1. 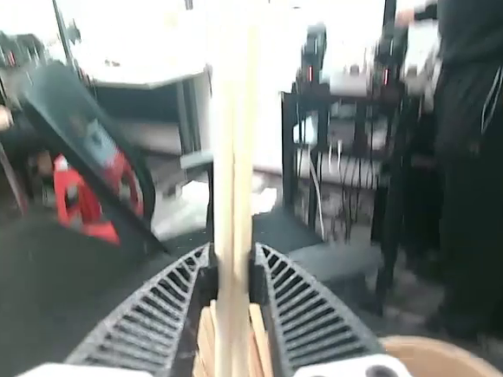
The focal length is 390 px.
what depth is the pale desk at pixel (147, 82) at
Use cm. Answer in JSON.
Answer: {"value_cm": 178}
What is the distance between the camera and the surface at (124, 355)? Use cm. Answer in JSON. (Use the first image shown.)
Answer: {"value_cm": 8}
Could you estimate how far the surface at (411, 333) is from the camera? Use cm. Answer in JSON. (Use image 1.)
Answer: {"value_cm": 38}
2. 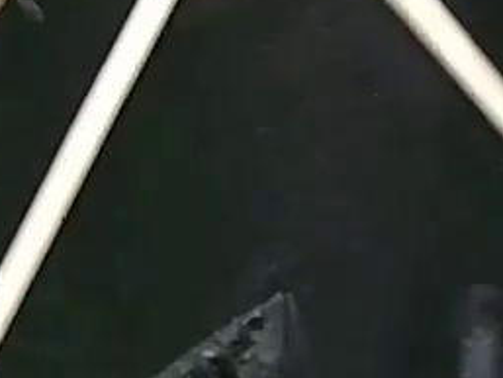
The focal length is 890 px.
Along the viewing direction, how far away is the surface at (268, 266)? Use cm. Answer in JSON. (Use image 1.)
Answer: {"value_cm": 12}
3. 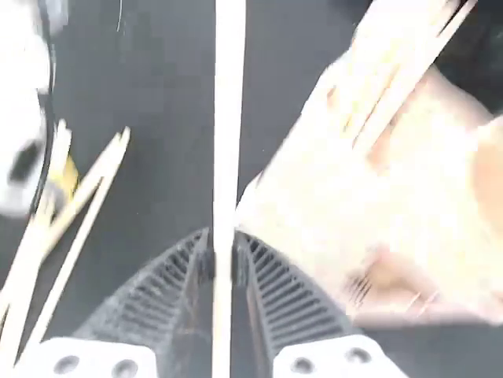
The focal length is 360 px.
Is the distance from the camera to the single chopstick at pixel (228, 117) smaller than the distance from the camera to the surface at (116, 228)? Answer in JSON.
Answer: {"value": true}
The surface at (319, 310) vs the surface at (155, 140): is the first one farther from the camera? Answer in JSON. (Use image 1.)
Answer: {"value": false}
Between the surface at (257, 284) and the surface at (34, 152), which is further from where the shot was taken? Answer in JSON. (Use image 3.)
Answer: {"value": "surface at (34, 152)"}
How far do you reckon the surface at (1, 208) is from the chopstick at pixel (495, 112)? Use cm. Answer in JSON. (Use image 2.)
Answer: {"value_cm": 11}
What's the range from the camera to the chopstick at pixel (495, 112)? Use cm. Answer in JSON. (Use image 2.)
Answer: {"value_cm": 19}
